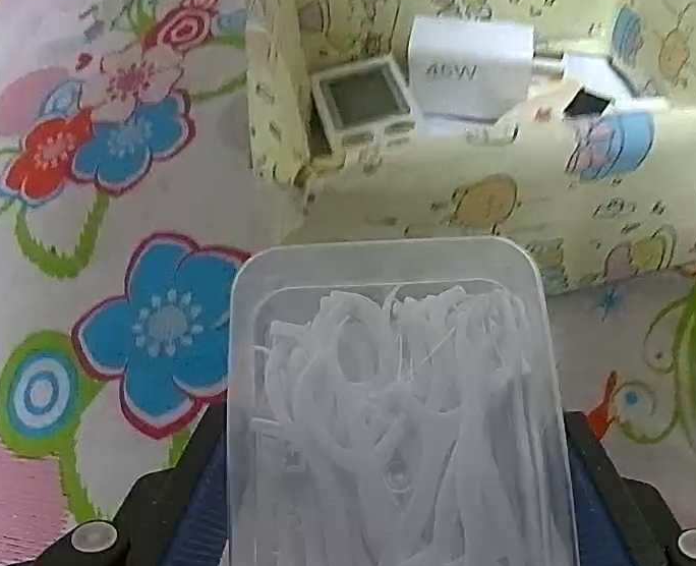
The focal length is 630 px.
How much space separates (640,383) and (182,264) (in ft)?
0.660

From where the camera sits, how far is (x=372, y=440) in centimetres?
10.9

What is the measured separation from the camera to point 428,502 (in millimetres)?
102

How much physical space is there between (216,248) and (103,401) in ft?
0.279

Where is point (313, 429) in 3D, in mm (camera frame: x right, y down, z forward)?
(-6, 27, 112)

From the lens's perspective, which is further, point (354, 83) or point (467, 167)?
point (354, 83)

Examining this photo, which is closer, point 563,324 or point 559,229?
point 559,229

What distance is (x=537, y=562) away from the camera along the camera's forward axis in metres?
0.093

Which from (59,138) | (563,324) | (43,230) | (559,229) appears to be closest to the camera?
(559,229)

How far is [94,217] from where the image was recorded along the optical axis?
0.976 feet

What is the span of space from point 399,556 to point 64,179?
290 mm

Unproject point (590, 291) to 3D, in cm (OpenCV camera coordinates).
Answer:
(10.1, 0.4, 24.7)

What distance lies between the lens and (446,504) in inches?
3.97

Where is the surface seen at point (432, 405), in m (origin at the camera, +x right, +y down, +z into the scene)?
(0.015, 0.022, 0.110)

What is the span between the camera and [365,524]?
0.102 m

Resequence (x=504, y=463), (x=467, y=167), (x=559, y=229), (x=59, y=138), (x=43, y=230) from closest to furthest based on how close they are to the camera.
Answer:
(x=504, y=463)
(x=467, y=167)
(x=559, y=229)
(x=43, y=230)
(x=59, y=138)

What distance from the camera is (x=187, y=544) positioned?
0.272ft

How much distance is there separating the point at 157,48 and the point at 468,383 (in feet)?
1.121

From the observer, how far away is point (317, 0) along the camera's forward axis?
0.273 m

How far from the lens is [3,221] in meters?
0.304

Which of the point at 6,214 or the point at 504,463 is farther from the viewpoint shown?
the point at 6,214

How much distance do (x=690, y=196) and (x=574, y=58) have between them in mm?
145

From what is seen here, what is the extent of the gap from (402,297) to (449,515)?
44 millimetres
